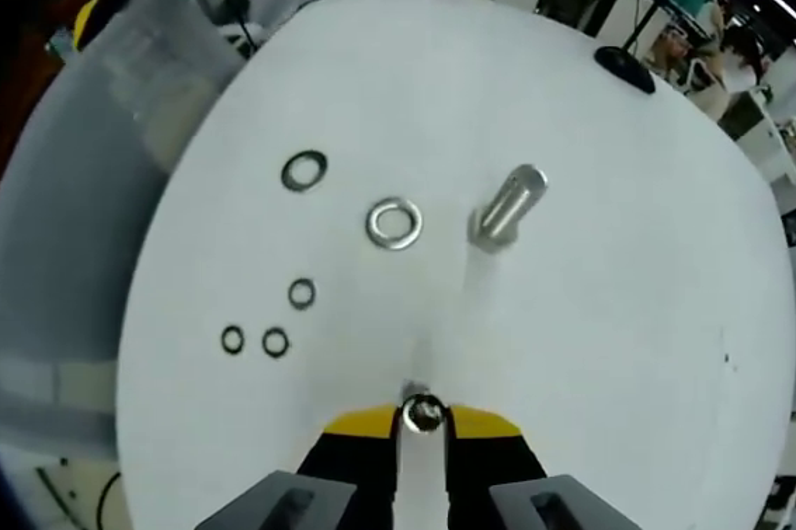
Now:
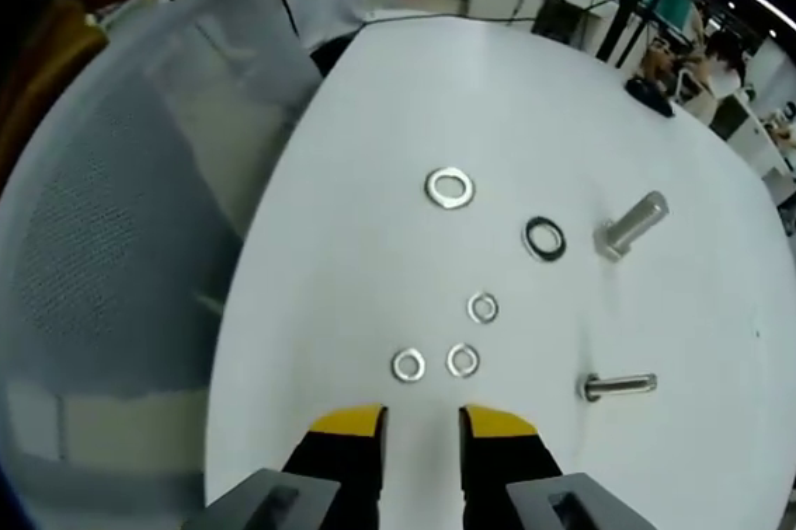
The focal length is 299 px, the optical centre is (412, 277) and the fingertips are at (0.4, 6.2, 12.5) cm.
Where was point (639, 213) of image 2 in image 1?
[513, 193]
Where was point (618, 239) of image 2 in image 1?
[496, 225]
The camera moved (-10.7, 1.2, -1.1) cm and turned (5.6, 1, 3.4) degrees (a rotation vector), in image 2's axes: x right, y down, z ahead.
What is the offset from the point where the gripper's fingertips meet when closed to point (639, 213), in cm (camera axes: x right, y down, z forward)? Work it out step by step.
Match in image 1: (513, 193)
Lens distortion: too large to triangulate
Estimated depth ≈ 15.1 cm
Right of the camera ≈ 14.9 cm
Down from the camera ≈ -4.2 cm
From the fingertips = (right, down, depth) − fingertips = (14.9, -4.2, 15.1) − (0.4, 6.2, 12.5) = (14.5, -10.4, 2.6) cm
Would closing now pinch that exact spot? no
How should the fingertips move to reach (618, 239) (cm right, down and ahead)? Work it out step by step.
Match in image 1: (496, 225)
Lens distortion: too large to triangulate
Estimated depth ≈ 17.7 cm
Right of the camera ≈ 14.9 cm
Down from the camera ≈ -2.8 cm
From the fingertips = (right, down, depth) − fingertips = (14.9, -2.8, 17.7) − (0.4, 6.2, 12.5) = (14.5, -9.0, 5.2) cm
Would closing now pinch that exact spot? no
